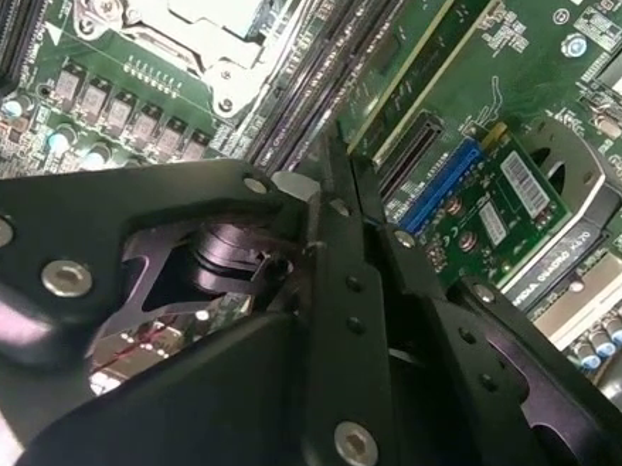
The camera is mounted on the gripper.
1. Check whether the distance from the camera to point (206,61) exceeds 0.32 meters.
nope
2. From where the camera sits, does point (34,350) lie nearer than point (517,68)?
yep
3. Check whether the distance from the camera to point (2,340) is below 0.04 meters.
nope
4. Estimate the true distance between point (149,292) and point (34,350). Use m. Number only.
0.036
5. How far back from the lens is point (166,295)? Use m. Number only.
0.106
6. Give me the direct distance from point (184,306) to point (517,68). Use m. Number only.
0.148
